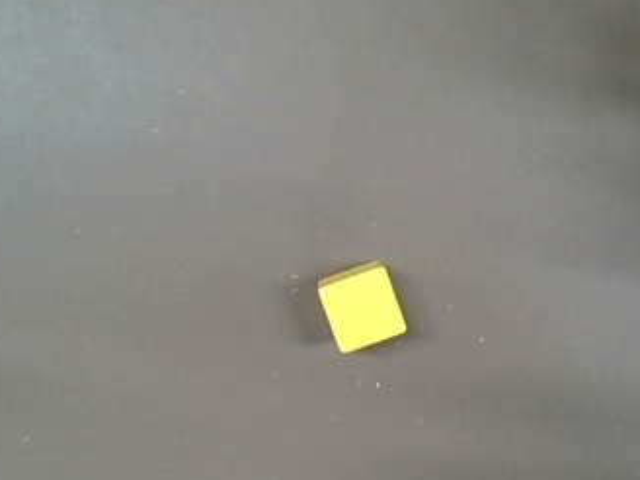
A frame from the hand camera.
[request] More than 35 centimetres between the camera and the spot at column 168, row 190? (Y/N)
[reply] Y
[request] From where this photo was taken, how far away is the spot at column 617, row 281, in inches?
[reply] about 22.4 inches
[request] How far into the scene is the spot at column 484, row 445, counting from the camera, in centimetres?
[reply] about 58.0 centimetres
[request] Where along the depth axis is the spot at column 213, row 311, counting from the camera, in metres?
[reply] about 0.576 metres
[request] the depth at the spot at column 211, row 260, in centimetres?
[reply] about 57.3 centimetres
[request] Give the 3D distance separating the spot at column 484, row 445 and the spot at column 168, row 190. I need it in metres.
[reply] about 0.312 metres
